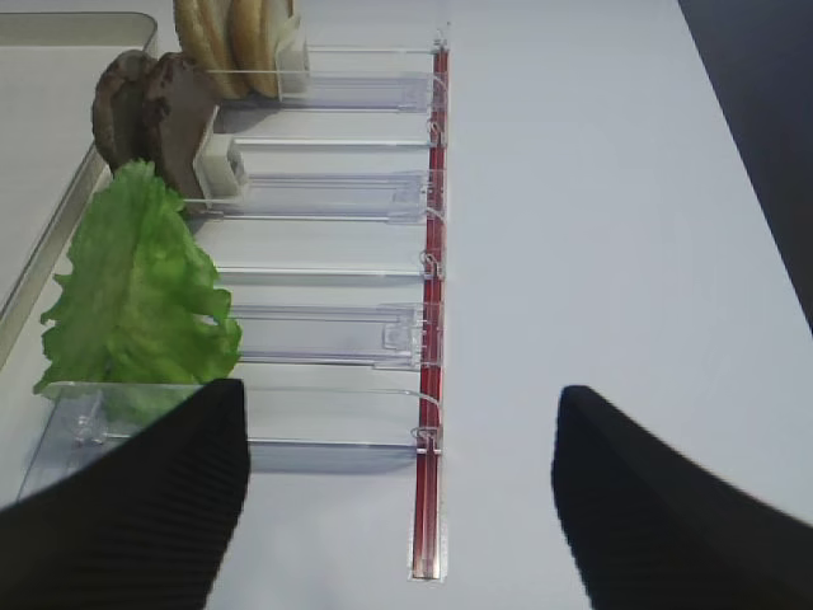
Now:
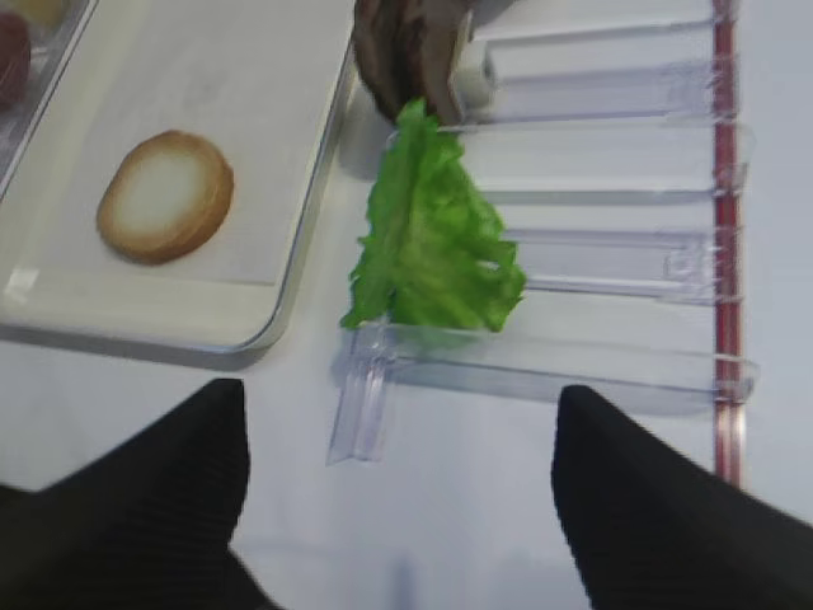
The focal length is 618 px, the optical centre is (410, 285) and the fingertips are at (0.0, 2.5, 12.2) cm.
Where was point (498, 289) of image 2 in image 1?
[215, 345]
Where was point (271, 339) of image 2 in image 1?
out of view
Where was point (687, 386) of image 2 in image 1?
[395, 444]
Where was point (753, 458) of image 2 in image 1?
[448, 505]
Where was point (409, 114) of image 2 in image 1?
[133, 167]
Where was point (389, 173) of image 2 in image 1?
[101, 216]
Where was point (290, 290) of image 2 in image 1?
out of view
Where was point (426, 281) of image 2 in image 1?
[143, 345]
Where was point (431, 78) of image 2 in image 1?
[170, 153]
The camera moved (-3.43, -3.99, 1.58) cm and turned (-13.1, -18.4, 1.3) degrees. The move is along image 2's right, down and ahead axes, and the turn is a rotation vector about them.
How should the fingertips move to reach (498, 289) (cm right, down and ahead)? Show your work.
In image 1: (215, 345)
Lens distortion: small
Corrected for the turn = (215, 345) rotated by (13.1, 18.4, -1.3) degrees = (420, 204)
Parallax in y = 204 - 289 = -85 px
Pixels from centre = 204 - 285 = -81 px
Depth = (focal length * move down - pixels from centre * move ahead) / parallax = (618 * (-3.99) - (-81) * 1.58) / (-85) = (-2465.82 - (-127.98)) / (-85) = -2337.84 / (-85) = 27.5 cm
Right of the camera = (x - centre x) * depth / focal length = (498 - 410) * 27.5 / 618 = 3.9 cm
Down from the camera = (y - centre y) * depth / focal length = (289 - 285) * 27.5 / 618 = 0.2 cm
Offset = (right, down, depth) - fingertips = (3.9, 0.2, 27.5) - (0.0, 2.5, 12.2) = (3.9, -2.3, 15.3) cm
If I closed now, would that point be between the fingertips? no
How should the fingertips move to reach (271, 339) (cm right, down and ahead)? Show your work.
In image 1: out of view, so can't triangulate
Depth by eye ≈ 35.6 cm
Right of the camera = (x - centre x) * depth / focal length = (271 - 410) * 35.6 / 618 = -8.0 cm
Down from the camera = (y - centre y) * depth / focal length = (339 - 285) * 35.6 / 618 = 3.1 cm
Offset = (right, down, depth) - fingertips = (-8.0, 3.1, 35.6) - (0.0, 2.5, 12.2) = (-8.0, 0.6, 23.4) cm
If I closed now, would that point be between the fingertips? no
